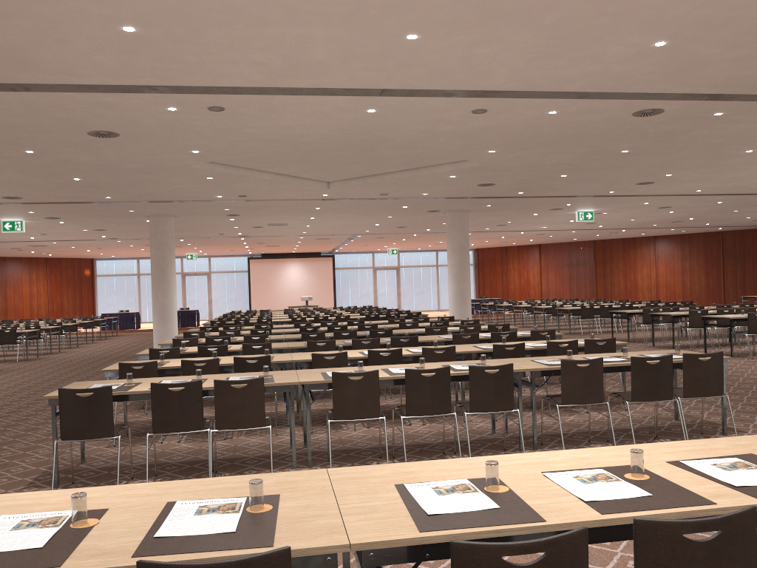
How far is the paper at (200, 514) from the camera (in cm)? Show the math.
Opposite edges: (154, 536), (246, 498)
Real size: about 38.2 cm
Size in the image = sqrt((246 - 154)^2 + (536 - 498)^2) = 100 px
Focal length: about 660 px
Distance from the camera = focal length * real size / size in the image = 660 * 38.2 / 100 = 252.1 cm
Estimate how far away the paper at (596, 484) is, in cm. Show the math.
Opposite edges: (543, 473), (650, 495)
Real size: about 45.6 cm
Size in the image = sqrt((650 - 543)^2 + (495 - 473)^2) = 109 px
Distance from the camera = focal length * real size / size in the image = 660 * 45.6 / 109 = 276.1 cm
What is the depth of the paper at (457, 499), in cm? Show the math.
Opposite edges: (404, 484), (499, 507)
Real size: about 39.5 cm
Size in the image = sqrt((499 - 404)^2 + (507 - 484)^2) = 98 px
Distance from the camera = focal length * real size / size in the image = 660 * 39.5 / 98 = 266.0 cm
